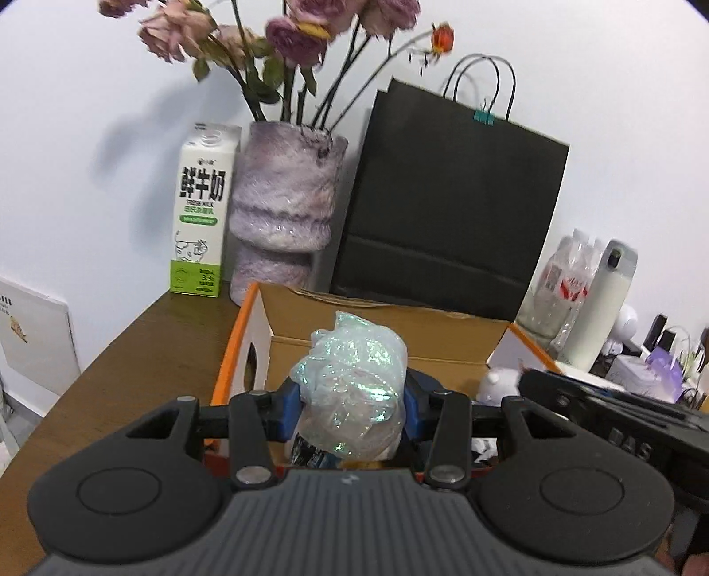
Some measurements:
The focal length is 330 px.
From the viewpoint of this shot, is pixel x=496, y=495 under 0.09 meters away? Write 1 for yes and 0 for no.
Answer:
1
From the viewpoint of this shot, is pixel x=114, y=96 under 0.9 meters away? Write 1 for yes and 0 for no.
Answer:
1
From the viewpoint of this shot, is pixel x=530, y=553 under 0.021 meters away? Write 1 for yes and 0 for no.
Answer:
0
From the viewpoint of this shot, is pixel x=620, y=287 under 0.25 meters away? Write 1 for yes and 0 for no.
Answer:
0
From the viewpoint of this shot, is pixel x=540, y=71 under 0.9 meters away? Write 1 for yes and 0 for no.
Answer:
1
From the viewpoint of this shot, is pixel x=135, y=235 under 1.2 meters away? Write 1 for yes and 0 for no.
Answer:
1
